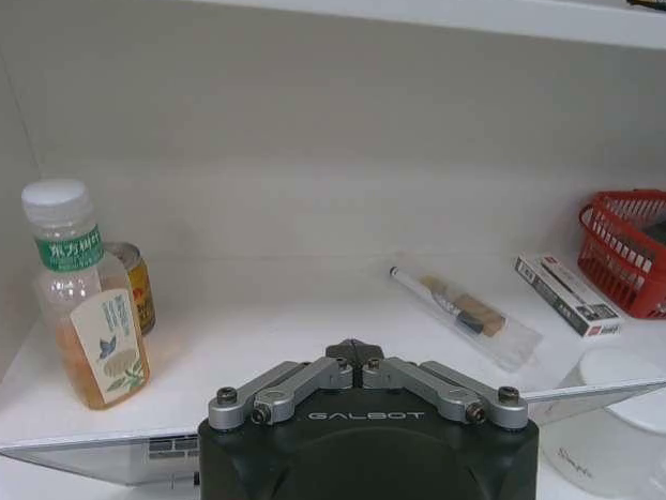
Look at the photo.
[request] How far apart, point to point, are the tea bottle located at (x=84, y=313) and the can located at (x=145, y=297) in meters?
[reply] ~0.115 m
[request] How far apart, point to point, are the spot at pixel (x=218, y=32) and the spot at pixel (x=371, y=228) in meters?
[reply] ~0.301 m
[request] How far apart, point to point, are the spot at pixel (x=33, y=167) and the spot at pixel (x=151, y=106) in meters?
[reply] ~0.144 m
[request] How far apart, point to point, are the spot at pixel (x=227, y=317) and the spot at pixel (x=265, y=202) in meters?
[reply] ~0.151 m
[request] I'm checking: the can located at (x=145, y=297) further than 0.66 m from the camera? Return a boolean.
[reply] false
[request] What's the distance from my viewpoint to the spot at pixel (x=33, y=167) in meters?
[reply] ~0.449 m
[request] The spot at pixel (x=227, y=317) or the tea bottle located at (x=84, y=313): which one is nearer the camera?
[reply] the tea bottle located at (x=84, y=313)
